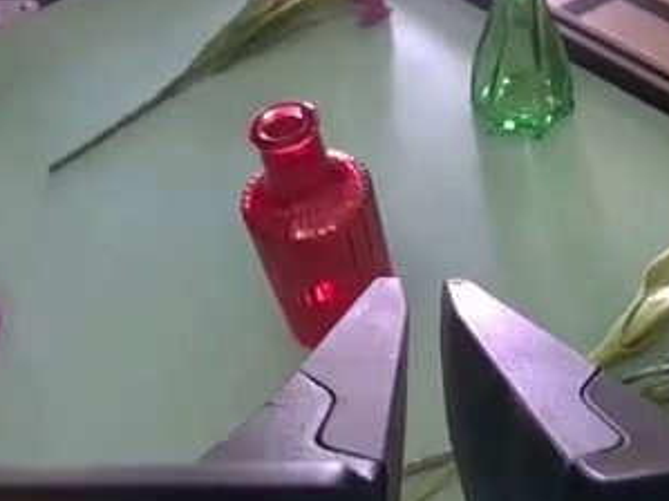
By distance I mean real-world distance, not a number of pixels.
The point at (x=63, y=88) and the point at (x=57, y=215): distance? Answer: 6.0 inches.
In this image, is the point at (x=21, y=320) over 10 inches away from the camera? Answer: Yes.
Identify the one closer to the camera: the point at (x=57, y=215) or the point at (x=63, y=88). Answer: The point at (x=57, y=215).
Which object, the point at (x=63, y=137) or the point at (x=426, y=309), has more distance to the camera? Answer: The point at (x=63, y=137).
